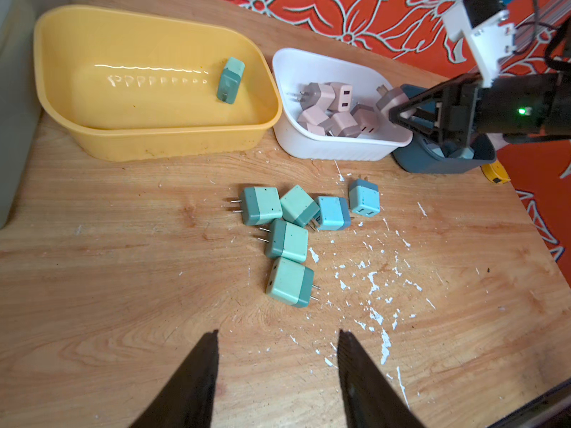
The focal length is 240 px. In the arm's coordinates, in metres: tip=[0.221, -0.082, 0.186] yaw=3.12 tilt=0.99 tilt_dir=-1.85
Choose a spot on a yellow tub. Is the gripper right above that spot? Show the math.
Yellow tub: pixel (129, 70)
Spot straight below the gripper: (212, 339)
Offset right in the picture ≈ -0.144 m
Offset up in the picture ≈ 0.299 m
Picture right, in the arm's axes = (cos(yaw), sin(yaw)) = (cos(3.12), sin(3.12)) = (-1.000, 0.022)
Picture up, in the arm's axes = (-sin(yaw), cos(yaw)) = (-0.022, -1.000)
Move = offset right * picture right + offset up * picture up = -0.144 * (-1.000, 0.022) + 0.299 * (-0.022, -1.000) = (0.137, -0.302) m
New position = tip + move = (0.221, -0.082) + (0.137, -0.302) = (0.358, -0.384) m
Length of the move = sqrt(0.137^2 + (-0.302)^2) = 0.332 m
Lined up (within 0.02 m)? 0.332 >= 0.02, so no
